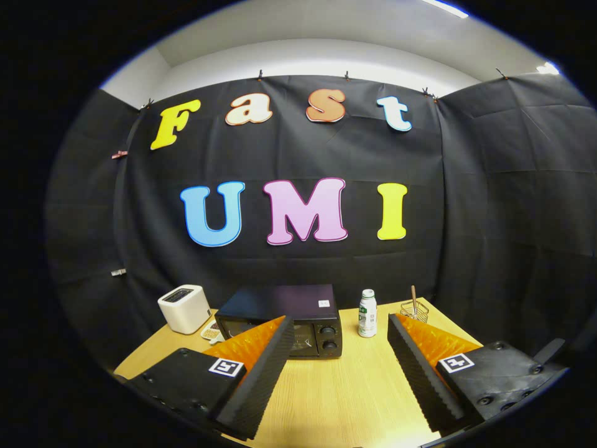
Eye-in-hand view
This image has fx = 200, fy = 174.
the green cap at pixel (x=368, y=293)–point (x=415, y=141) distance ... 945 mm.
farther of point (x=207, y=118) and the green cap at pixel (x=368, y=293) ... Point (x=207, y=118).
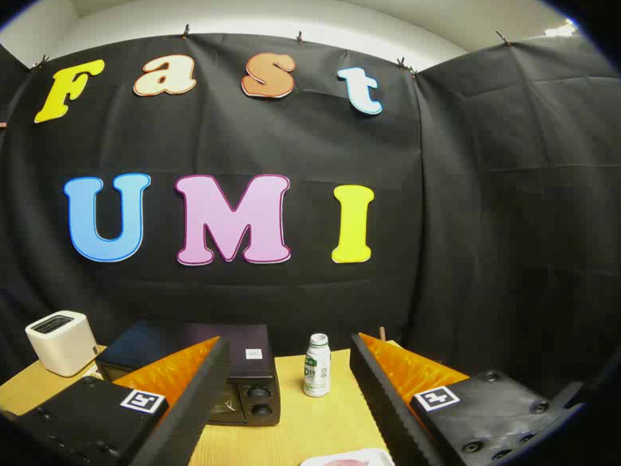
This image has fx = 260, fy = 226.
point (x=302, y=145)–point (x=374, y=58) distance ... 739 mm.
farther of point (x=374, y=58) and point (x=151, y=173) ... Point (x=374, y=58).
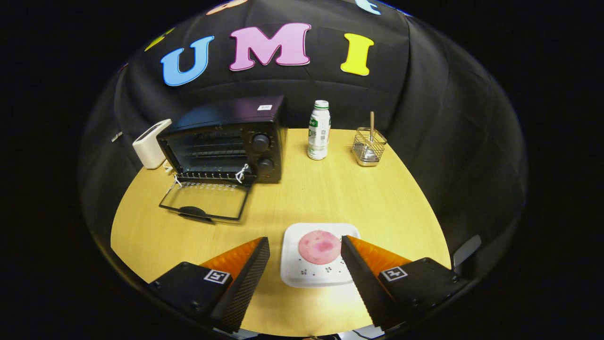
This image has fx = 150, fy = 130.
the square white plate at pixel (x=295, y=269)–point (x=413, y=91) distance ... 1044 mm.
farther of point (x=413, y=91) and the square white plate at pixel (x=295, y=269) ... Point (x=413, y=91).
